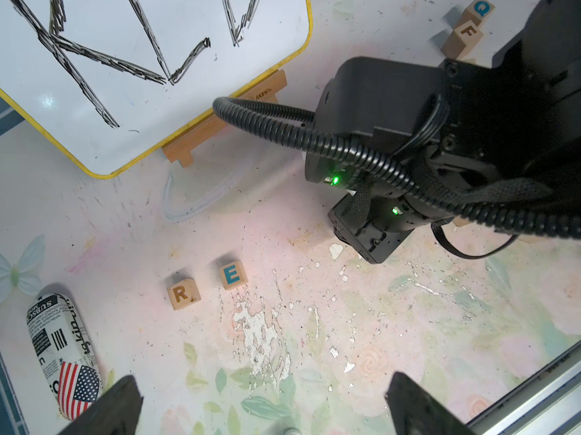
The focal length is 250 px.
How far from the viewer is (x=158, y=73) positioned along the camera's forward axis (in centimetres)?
28.7

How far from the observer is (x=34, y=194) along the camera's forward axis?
0.364 m

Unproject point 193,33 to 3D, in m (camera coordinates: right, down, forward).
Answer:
(-0.110, -0.191, 0.286)

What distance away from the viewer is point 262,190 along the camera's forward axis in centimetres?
37.5

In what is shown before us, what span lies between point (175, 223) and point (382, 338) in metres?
0.321

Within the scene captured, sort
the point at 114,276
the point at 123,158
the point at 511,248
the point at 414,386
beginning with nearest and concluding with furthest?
the point at 414,386 → the point at 123,158 → the point at 114,276 → the point at 511,248

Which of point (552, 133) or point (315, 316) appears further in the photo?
point (315, 316)

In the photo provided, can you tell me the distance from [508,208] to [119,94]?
0.352 m

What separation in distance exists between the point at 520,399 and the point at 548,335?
0.084 metres

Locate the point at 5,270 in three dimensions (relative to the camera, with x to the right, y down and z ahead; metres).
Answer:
(-0.435, 0.074, 0.338)

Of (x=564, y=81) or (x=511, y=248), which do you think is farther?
(x=511, y=248)

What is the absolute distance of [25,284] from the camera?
13.15 inches

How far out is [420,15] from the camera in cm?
44.6

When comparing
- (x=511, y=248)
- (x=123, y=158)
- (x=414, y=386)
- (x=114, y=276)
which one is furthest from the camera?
(x=511, y=248)

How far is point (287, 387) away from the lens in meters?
0.318

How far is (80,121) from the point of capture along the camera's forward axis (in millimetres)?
269

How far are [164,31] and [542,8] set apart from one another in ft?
0.981

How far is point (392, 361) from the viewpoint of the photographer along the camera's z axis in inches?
13.04

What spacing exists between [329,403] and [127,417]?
1.008 feet

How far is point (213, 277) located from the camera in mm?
345

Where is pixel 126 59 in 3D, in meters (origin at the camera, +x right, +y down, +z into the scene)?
(-0.176, -0.158, 0.265)

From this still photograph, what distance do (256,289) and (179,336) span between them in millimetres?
120
